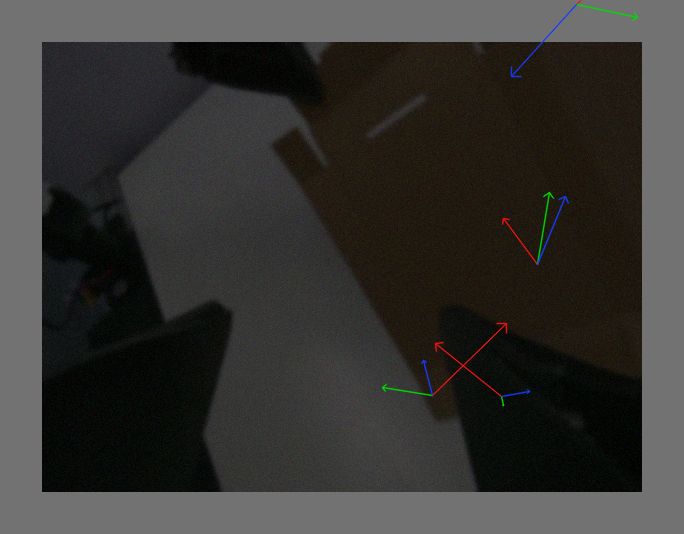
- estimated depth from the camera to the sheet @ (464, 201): 256 mm
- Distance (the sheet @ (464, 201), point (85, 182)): 870 mm
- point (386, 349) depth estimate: 361 mm
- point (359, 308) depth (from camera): 394 mm
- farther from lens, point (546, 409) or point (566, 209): point (566, 209)
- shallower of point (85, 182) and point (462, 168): point (462, 168)
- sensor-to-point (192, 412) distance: 114 mm
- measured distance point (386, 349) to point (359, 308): 55 mm
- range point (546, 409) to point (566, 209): 203 mm
